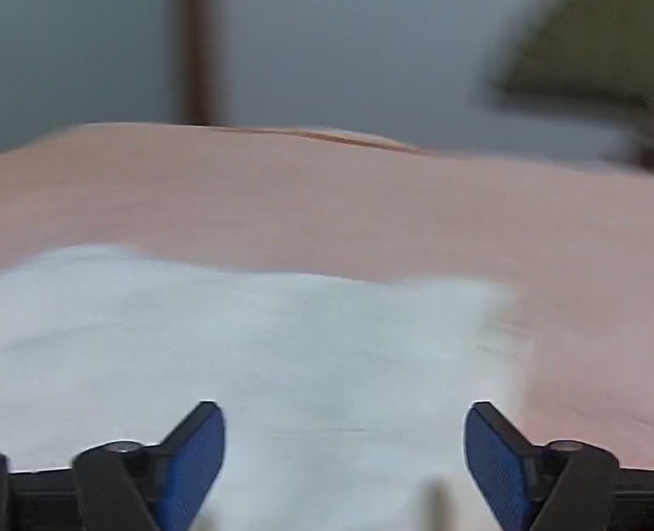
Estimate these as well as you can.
### Determine whether the spot at (x=147, y=199) is located at a distance greater than 5 feet from the camera. Answer yes or no.
no

### Tell me the distance from the camera to the spot at (x=601, y=64). Give it in feet.
4.0 feet

### Tell me which of the spot at (x=199, y=57) and the spot at (x=30, y=183) is more distant from the lens.
the spot at (x=199, y=57)

